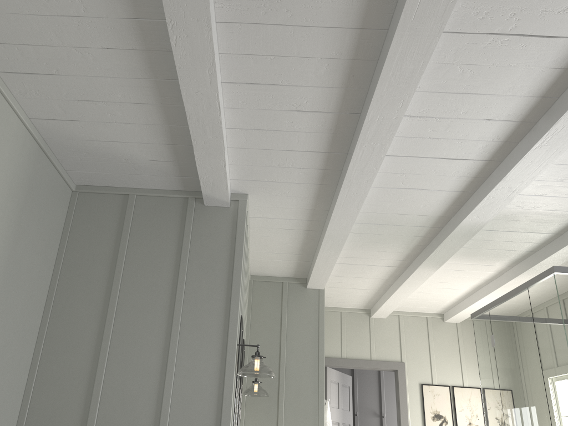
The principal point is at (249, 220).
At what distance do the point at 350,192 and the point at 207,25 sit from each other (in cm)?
148

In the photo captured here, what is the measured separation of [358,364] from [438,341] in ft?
3.21

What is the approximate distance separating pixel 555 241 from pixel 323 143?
7.08ft

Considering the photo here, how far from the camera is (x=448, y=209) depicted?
330 centimetres

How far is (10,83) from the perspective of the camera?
2.37m

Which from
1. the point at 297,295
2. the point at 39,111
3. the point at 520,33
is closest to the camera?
the point at 520,33

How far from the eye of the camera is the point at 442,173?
2.88 meters

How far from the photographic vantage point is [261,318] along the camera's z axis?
472 cm

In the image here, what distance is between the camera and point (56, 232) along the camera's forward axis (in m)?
3.09

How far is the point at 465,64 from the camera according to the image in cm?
206

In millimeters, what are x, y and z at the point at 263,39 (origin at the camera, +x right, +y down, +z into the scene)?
(58, -743, 2005)

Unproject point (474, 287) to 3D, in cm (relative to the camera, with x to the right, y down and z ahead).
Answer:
(220, 65, 479)

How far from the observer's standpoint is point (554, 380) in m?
2.89

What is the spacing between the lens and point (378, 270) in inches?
177

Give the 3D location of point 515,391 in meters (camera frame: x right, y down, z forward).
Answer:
(1.80, 1.16, 3.32)

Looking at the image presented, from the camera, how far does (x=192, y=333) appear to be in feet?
9.56

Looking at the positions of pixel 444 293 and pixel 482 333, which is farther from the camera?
pixel 444 293

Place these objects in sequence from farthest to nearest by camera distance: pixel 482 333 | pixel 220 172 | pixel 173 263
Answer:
pixel 482 333
pixel 173 263
pixel 220 172

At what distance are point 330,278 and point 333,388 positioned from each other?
1.58 m

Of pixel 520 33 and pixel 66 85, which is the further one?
pixel 66 85

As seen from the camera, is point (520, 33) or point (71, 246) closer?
point (520, 33)

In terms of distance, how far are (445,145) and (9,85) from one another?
2235 millimetres

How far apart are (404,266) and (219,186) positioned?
216 centimetres
